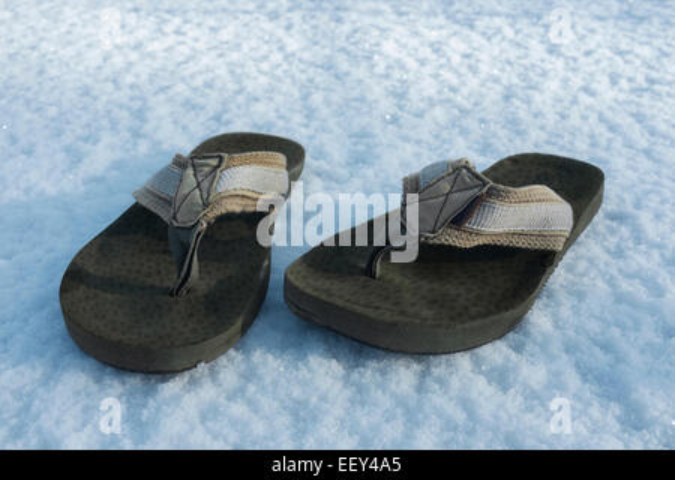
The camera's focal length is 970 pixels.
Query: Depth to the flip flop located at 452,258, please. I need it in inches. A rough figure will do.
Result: approximately 27 inches
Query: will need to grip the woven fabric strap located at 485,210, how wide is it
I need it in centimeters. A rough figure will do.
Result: approximately 4 centimeters
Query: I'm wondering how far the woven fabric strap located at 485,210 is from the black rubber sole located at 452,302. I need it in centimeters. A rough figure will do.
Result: approximately 8 centimeters
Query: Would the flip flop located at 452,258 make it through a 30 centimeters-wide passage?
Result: yes
